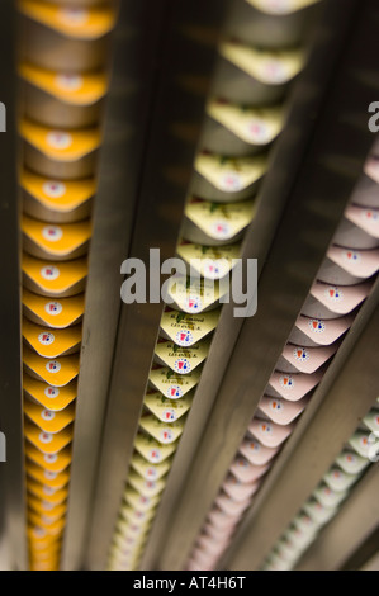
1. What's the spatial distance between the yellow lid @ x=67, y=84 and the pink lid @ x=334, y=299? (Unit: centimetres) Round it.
About 37 centimetres.
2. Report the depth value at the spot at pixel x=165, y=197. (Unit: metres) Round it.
I'd estimate 0.76 metres.
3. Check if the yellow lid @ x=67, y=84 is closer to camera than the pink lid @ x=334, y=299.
yes
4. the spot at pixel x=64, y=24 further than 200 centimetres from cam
no
